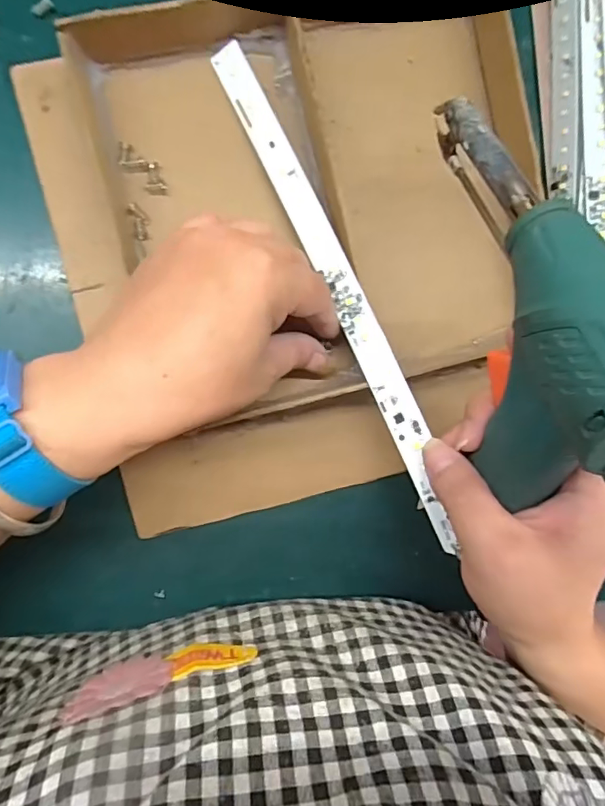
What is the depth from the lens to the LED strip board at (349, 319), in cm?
26.7
